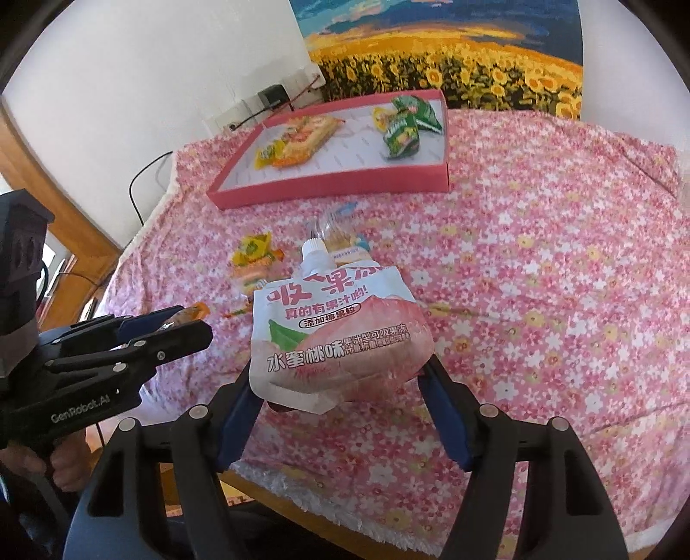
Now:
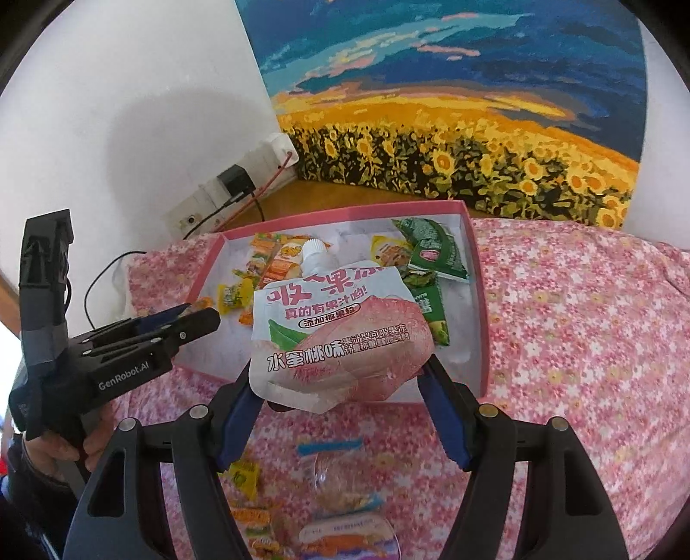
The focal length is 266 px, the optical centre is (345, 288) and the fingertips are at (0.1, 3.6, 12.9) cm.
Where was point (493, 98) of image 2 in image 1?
[463, 29]
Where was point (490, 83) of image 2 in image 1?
[461, 19]
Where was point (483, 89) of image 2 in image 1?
[456, 24]
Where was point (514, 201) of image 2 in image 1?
[489, 102]
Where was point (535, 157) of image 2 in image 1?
[499, 67]
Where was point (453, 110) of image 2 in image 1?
[438, 39]
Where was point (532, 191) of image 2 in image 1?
[501, 93]
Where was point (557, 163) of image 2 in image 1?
[516, 70]
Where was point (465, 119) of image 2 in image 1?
[446, 44]
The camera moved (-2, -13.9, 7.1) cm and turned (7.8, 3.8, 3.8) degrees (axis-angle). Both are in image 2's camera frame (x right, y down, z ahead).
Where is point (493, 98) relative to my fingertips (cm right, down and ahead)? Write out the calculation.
In image 1: (463, 29)
Lens distortion: too large to triangulate
Depth ≈ 17.2 cm
Right of the camera ≈ 13.8 cm
Down from the camera ≈ -17.8 cm
Offset = (right, down, depth) - fingertips = (13.8, -17.8, 17.2) - (0.1, 3.6, 12.9) = (13.7, -21.4, 4.3) cm
Between the fingers? no
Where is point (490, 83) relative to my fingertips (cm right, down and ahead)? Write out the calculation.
In image 1: (461, 19)
Lens distortion: too large to triangulate
Depth ≈ 16.1 cm
Right of the camera ≈ 13.3 cm
Down from the camera ≈ -18.9 cm
Offset = (right, down, depth) - fingertips = (13.3, -18.9, 16.1) - (0.1, 3.6, 12.9) = (13.2, -22.5, 3.2) cm
Between the fingers? no
